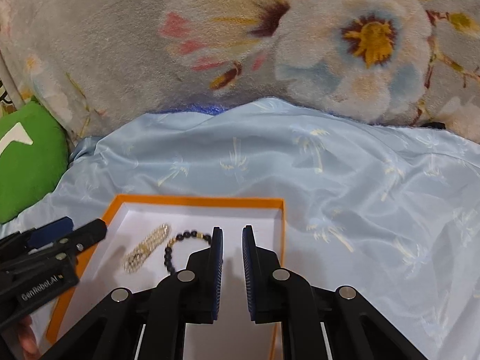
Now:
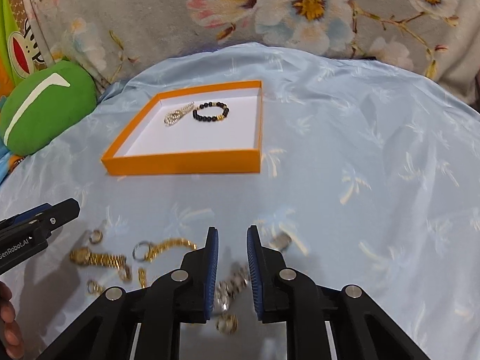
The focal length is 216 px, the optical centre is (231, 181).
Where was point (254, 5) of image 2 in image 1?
[275, 31]
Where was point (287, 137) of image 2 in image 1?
hidden
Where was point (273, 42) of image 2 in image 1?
[303, 97]
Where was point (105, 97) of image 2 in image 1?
[77, 154]
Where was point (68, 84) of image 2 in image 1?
[30, 140]
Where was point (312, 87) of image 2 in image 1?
[369, 214]
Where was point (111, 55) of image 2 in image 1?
[74, 103]
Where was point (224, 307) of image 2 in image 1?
out of view
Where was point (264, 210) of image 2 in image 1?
out of view
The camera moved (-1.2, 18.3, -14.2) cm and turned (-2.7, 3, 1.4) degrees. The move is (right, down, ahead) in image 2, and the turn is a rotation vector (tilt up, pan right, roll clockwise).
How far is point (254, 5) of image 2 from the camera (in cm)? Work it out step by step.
Match in image 1: (275, 31)
Lens distortion: too large to triangulate
Estimated depth ≈ 33.8 cm
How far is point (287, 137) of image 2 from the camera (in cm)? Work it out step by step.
Match in image 1: hidden, so can't triangulate
Estimated depth ≈ 27.0 cm
